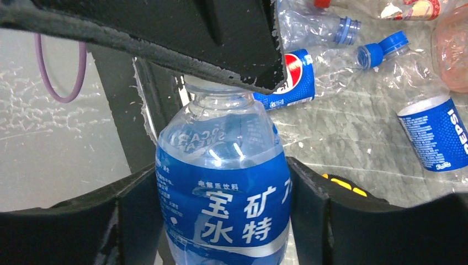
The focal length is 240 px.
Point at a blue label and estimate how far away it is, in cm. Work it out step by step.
Position in the image: (434, 127)
Edge pixels: (426, 110), (453, 169)
Size in the image = √((453 − 426)² + (169 − 110)²) = 65 px
True size ≈ 7.4 cm
Distance = focal length × true size ÷ size in the image = 240 × 7.4 ÷ 65 = 27.3 cm
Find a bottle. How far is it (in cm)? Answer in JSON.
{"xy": [224, 186], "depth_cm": 8.8}
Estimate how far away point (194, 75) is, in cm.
7.3
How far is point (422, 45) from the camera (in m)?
0.311
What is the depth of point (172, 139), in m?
0.097
